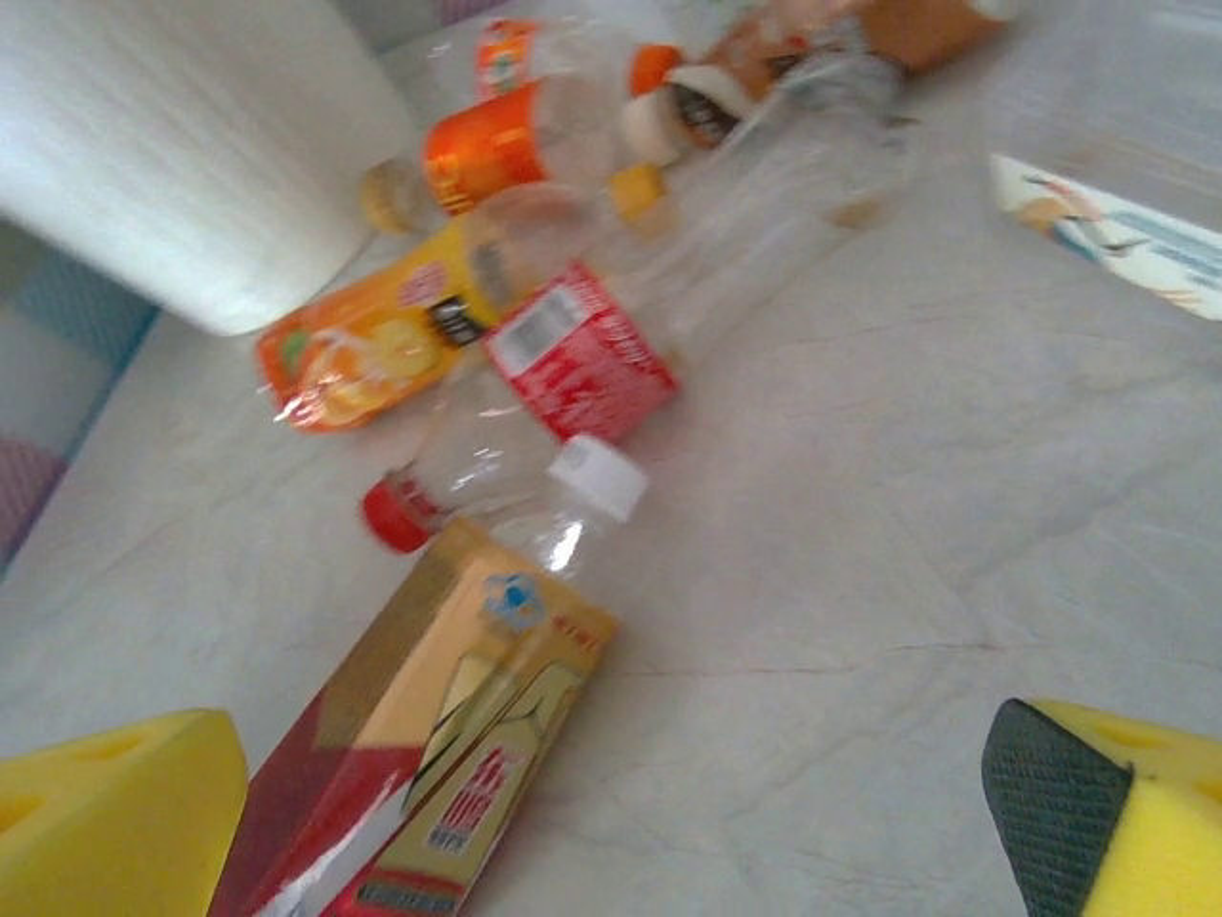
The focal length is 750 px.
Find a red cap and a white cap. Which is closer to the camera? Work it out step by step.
Red cap: at (392, 520), depth ≈ 28.4 cm
White cap: at (587, 467), depth ≈ 23.9 cm
Compare the depths: 23.9 < 28.4
Closer: white cap
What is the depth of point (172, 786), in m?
0.080
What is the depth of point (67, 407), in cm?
61.9
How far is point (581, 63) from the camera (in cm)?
36.3
